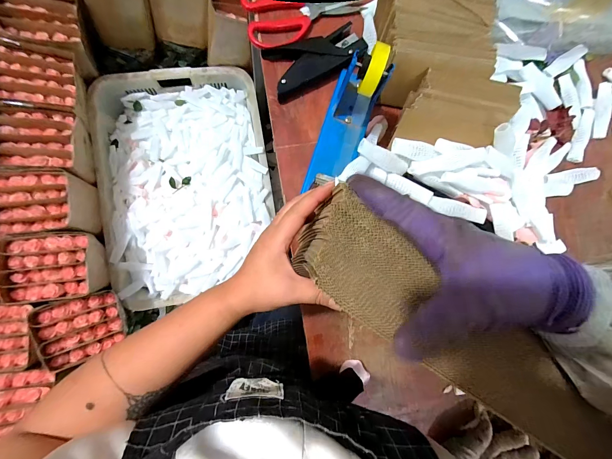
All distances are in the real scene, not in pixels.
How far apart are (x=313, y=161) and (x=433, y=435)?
1.446 feet

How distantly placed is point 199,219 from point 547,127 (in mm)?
795

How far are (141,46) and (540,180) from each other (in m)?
1.071

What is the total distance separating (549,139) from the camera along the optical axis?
1.514ft

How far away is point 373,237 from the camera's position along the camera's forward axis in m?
0.213

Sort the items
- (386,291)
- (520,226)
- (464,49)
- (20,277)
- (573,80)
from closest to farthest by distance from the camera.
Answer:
1. (386,291)
2. (464,49)
3. (520,226)
4. (573,80)
5. (20,277)

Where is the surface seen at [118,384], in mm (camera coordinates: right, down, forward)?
(-156, 129, 239)

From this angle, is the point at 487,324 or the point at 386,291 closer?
the point at 487,324

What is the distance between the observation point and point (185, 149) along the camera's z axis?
0.873m

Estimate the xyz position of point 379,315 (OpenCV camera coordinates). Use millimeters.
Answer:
(54, 64, 211)

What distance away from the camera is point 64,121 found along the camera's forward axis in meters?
0.687

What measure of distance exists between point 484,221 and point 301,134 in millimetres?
297

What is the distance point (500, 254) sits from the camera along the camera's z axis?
0.186 metres

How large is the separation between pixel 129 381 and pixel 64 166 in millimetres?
652

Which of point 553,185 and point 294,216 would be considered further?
point 553,185

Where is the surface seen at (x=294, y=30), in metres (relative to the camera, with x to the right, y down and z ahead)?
(-0.017, -0.302, 0.434)

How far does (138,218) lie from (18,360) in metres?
0.403

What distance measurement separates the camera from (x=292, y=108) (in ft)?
1.406

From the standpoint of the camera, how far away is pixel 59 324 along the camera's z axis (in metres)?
0.646

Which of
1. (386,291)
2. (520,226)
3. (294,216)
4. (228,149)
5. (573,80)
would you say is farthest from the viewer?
(228,149)

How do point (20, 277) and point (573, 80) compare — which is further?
point (20, 277)

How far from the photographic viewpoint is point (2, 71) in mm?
637

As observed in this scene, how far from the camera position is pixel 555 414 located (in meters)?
0.222
